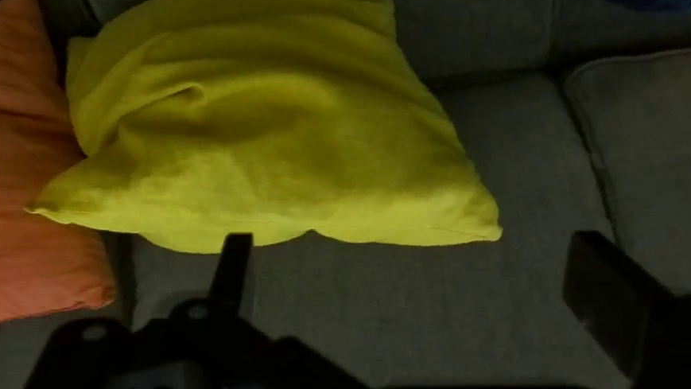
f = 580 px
Q: Camera-to-spot at pixel (335, 107) range?
A: approx. 52.4 cm
Q: What depth does the camera see the spot at pixel (657, 180) at?
A: approx. 66.1 cm
Q: Quick one: the spot at pixel (553, 276) or the spot at pixel (581, 264), which is farther out from the camera?
A: the spot at pixel (553, 276)
Q: What distance is the spot at pixel (297, 83) from the camera at?
A: approx. 52.3 cm
Q: Estimate the camera's range to the spot at pixel (587, 114).
A: approx. 71.0 cm
Q: How far is the spot at pixel (29, 355) from me, looking through this camera?
A: approx. 65.3 cm
